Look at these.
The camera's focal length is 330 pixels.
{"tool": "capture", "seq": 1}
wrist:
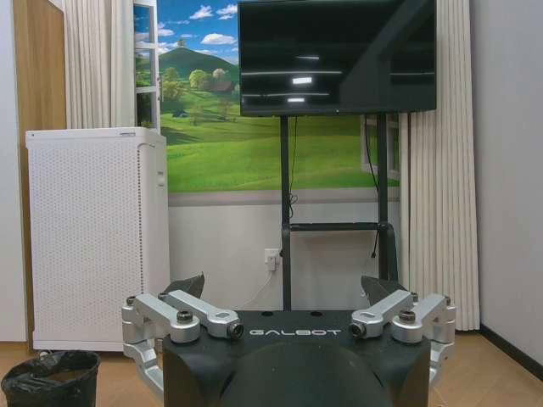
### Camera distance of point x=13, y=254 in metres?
1.53 meters

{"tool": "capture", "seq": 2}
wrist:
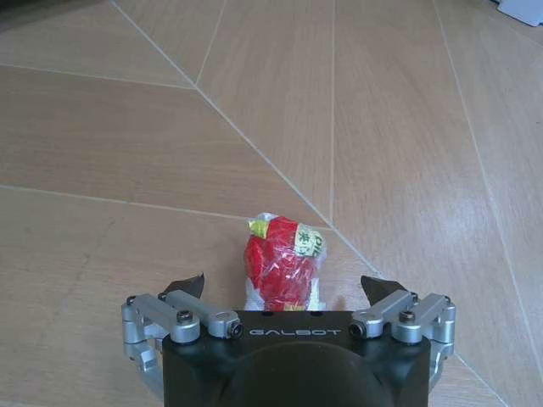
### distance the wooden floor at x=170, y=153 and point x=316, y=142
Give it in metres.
0.13 meters

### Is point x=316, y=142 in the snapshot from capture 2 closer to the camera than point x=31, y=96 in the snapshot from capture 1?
yes

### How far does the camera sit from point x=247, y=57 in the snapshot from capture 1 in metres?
1.63 meters

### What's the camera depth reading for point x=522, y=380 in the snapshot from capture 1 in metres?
1.30 meters

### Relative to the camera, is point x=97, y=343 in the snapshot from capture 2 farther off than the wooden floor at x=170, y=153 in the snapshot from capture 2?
no

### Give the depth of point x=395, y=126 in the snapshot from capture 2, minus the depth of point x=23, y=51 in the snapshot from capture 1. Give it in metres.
-1.23 meters

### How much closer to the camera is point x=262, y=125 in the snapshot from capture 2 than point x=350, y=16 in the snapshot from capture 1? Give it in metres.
1.29 meters

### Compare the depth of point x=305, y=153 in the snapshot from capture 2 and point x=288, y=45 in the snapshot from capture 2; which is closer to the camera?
point x=305, y=153 in the snapshot from capture 2

